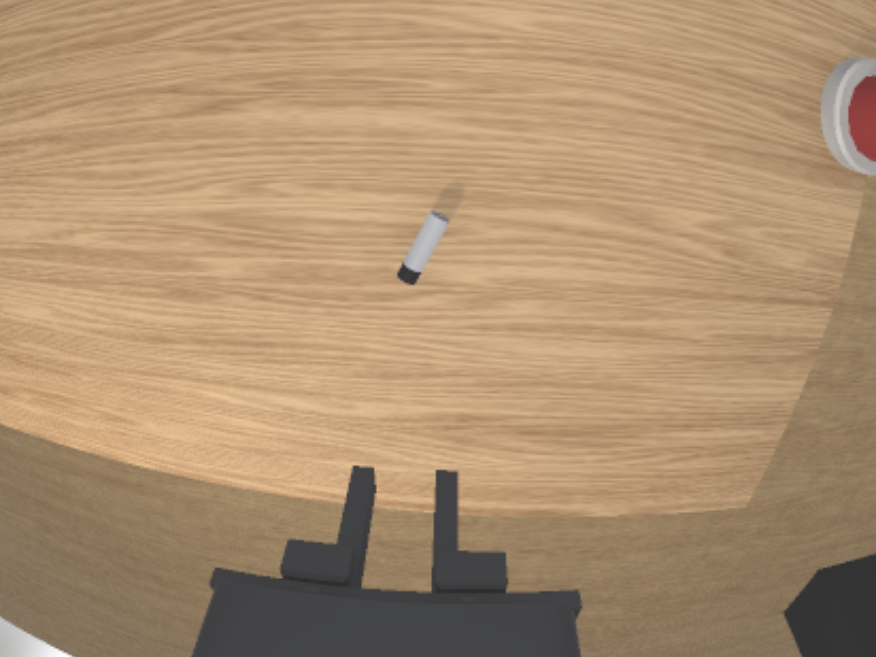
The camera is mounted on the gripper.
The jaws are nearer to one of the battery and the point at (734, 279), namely the battery.
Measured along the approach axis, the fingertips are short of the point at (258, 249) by 9 inches.
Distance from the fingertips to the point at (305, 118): 10 inches.
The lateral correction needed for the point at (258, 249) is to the left.
